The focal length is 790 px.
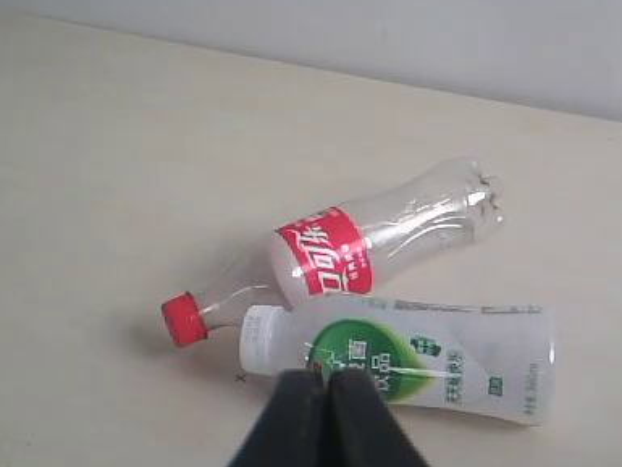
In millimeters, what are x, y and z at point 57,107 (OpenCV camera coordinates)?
(-250, -124, 787)

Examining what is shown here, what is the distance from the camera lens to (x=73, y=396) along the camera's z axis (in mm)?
499

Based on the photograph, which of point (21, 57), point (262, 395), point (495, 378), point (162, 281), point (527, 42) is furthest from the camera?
point (21, 57)

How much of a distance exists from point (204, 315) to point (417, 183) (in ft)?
0.569

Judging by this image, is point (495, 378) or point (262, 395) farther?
point (262, 395)

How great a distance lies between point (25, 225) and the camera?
64.2cm

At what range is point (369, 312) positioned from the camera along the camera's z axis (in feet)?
1.450

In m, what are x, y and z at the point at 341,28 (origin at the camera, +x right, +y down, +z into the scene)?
(0.030, -0.200, 0.770)

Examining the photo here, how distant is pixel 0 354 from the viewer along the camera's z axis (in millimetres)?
532

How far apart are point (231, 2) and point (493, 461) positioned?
553mm

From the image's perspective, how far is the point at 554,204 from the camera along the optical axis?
1.965 ft

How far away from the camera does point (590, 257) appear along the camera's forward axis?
21.68 inches

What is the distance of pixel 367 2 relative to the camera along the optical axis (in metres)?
0.738

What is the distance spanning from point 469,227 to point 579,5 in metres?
0.229

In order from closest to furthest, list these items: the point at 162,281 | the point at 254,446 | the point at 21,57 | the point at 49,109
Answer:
the point at 254,446 → the point at 162,281 → the point at 49,109 → the point at 21,57

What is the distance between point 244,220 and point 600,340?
0.895 ft

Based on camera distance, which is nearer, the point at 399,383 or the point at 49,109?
the point at 399,383

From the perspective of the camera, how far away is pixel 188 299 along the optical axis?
0.493 metres

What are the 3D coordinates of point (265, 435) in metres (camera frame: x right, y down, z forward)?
(-0.005, 0.024, 0.095)

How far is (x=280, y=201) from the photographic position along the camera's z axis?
635 mm

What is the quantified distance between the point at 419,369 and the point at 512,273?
15.0 centimetres

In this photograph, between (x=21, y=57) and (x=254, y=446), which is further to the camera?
(x=21, y=57)

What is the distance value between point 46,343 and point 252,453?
0.478 meters
